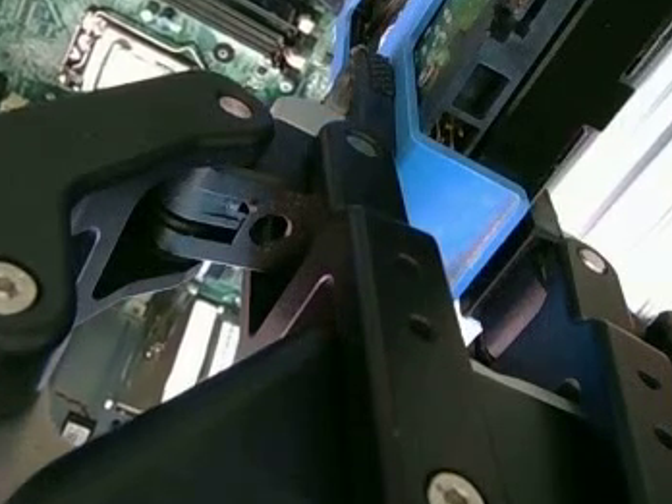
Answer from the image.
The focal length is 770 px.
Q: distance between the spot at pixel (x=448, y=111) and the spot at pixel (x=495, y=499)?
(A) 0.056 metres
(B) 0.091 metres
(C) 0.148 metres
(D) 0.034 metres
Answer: (B) 0.091 metres
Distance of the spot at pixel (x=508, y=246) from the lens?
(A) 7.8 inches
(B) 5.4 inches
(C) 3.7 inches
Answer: (B) 5.4 inches
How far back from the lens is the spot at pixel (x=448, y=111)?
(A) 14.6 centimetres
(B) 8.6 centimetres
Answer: (A) 14.6 centimetres
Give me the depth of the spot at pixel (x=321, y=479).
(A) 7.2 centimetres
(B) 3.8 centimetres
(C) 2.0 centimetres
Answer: (A) 7.2 centimetres
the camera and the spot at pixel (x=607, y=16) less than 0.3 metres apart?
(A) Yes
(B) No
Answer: (A) Yes
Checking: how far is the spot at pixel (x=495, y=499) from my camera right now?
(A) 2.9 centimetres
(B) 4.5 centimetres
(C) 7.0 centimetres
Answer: (C) 7.0 centimetres
